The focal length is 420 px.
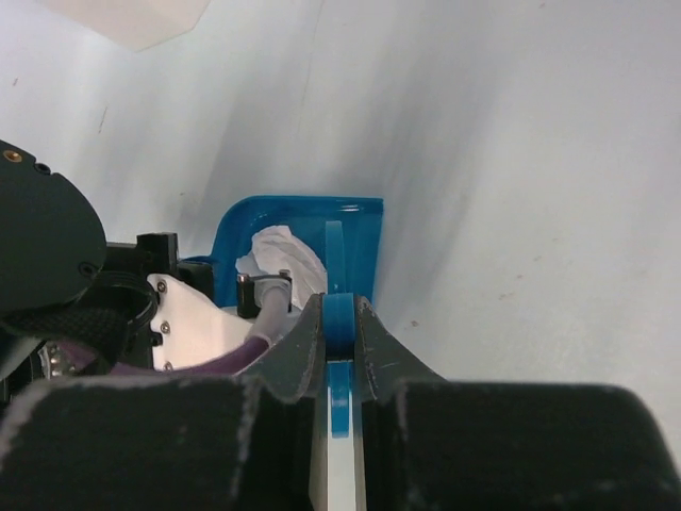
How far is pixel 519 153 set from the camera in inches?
9.93

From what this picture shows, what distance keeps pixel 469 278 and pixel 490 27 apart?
0.163 m

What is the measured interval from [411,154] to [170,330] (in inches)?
7.19

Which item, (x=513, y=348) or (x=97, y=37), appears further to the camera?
(x=97, y=37)

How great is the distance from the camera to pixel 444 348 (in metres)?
0.259

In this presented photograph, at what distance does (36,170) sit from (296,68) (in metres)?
0.218

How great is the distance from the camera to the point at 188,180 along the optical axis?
34.2cm

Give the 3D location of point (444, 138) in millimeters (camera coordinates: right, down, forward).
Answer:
(68, -74, 270)

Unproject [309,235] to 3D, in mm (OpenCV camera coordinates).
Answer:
(-22, -13, 298)

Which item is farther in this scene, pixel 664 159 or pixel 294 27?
pixel 294 27

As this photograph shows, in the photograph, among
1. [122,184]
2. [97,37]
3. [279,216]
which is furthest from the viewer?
[97,37]

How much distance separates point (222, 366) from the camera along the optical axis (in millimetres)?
137

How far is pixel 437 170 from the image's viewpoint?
0.884 feet

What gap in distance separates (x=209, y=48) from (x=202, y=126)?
2.65 inches

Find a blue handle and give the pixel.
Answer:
[341, 410]

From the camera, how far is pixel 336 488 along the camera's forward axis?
11.02 inches

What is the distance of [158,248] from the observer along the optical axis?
202 millimetres

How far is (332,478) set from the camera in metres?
0.282
